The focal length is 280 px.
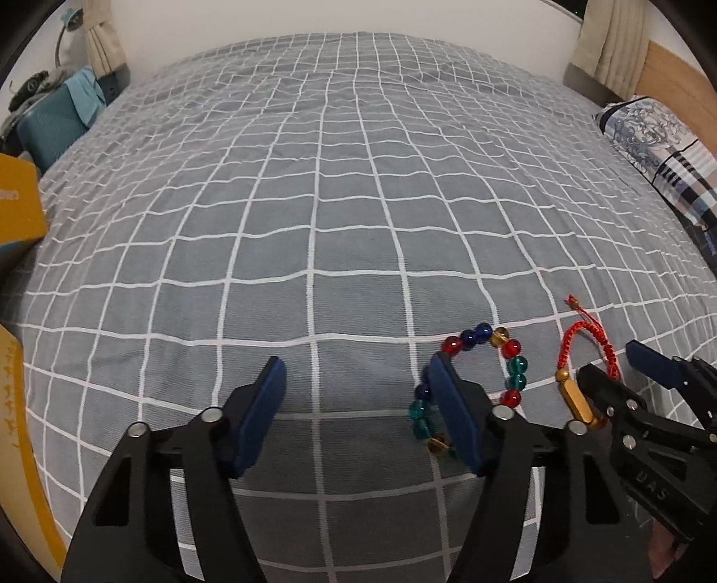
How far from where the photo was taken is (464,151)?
0.26 m

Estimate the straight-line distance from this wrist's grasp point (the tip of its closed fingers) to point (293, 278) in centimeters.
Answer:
5.6

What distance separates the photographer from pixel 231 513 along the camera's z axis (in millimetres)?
39

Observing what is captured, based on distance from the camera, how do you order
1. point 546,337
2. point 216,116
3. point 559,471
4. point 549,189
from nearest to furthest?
1. point 559,471
2. point 546,337
3. point 549,189
4. point 216,116

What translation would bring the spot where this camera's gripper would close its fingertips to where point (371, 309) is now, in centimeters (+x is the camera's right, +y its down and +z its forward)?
(0.7, -2.7, 0.4)

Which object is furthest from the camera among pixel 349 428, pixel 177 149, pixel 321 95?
pixel 321 95

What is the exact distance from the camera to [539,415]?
10.7 centimetres

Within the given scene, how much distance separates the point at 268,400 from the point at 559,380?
0.15m

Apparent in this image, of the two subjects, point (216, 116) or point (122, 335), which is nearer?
point (122, 335)

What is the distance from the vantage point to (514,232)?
0.587 ft

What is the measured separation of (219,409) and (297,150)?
24.3 centimetres

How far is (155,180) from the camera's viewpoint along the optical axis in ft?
0.70

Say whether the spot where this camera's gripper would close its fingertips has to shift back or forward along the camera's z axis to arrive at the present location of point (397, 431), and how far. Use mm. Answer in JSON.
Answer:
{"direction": "back", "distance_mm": 25}

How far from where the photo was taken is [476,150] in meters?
0.27

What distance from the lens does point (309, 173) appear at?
0.21 metres

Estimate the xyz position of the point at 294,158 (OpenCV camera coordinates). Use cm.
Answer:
(-5.8, -12.6, 22.9)

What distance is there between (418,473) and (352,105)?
16.88 inches

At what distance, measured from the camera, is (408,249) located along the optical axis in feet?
0.52

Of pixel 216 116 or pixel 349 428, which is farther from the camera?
pixel 216 116

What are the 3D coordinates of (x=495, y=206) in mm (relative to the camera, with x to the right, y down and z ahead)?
(113, -72, 196)

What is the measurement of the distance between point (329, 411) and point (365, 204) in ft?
0.45

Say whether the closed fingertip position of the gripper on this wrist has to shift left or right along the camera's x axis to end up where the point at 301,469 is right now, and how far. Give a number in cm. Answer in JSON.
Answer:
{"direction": "left", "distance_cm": 2.2}

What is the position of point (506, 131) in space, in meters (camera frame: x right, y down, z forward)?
(0.241, -0.263, 0.338)

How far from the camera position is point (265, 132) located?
273 millimetres

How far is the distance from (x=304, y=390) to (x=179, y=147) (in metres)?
0.35

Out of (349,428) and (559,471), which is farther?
(349,428)

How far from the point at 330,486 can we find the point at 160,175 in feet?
1.03
